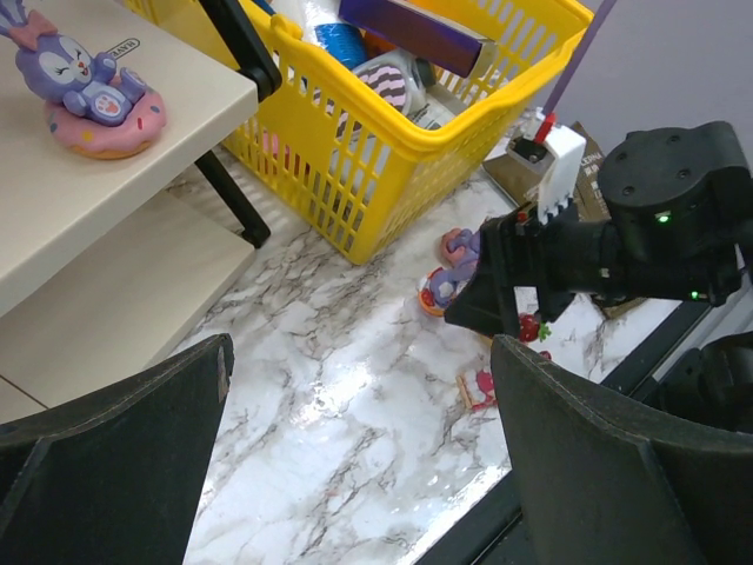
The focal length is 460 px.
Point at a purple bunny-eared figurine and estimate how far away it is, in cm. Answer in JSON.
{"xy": [61, 73], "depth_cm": 23.3}
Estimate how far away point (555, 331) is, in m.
0.57
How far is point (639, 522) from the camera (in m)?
0.07
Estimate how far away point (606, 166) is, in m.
0.28
